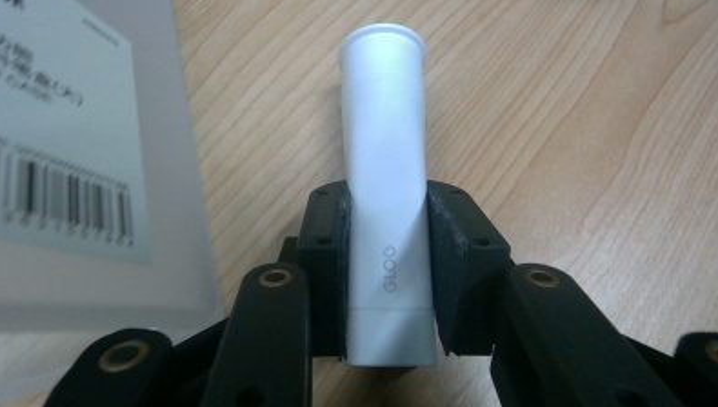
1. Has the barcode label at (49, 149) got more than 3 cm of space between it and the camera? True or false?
True
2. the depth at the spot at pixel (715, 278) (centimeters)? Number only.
11.0
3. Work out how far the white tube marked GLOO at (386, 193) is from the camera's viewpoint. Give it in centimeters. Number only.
9.0
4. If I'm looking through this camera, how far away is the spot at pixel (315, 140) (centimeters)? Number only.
12.3
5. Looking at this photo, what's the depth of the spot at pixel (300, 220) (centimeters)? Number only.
11.3
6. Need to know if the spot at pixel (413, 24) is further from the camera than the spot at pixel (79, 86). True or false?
True
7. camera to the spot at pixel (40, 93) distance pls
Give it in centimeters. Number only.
6.0
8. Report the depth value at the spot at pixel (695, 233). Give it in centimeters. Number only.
11.5
